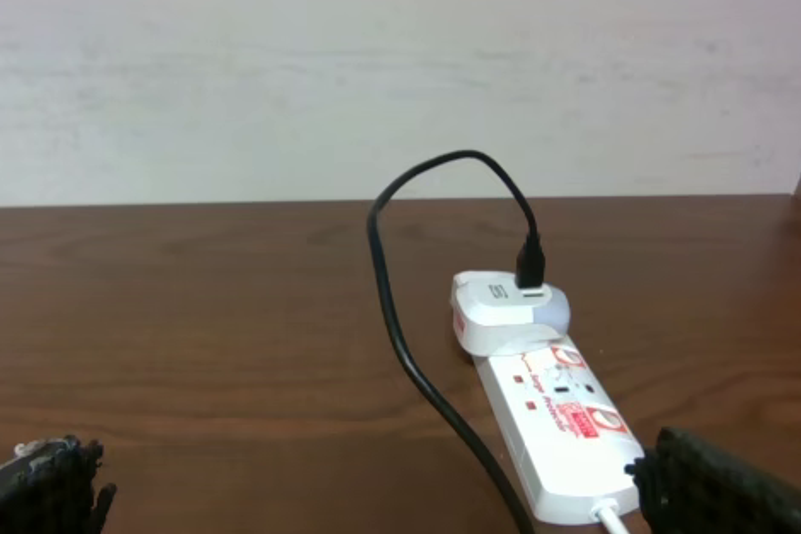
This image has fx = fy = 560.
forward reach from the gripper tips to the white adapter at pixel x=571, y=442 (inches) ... 6
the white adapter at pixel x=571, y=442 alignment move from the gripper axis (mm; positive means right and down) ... (111, 123)
